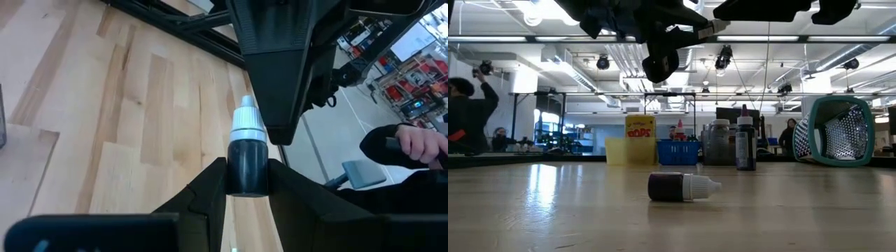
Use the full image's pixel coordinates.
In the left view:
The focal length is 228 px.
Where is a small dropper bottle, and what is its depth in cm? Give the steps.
Pixel: (246, 155)
Edge pixels: (228, 146), (266, 146)
Size in the image = 266 - 228 = 38 px
Actual size ≈ 1.7 cm
Depth = focal length · actual size / size in the image = 228 · 1.7 / 38 = 10.2 cm
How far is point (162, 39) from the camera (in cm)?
44.1
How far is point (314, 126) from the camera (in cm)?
250.4
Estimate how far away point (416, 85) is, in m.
3.82
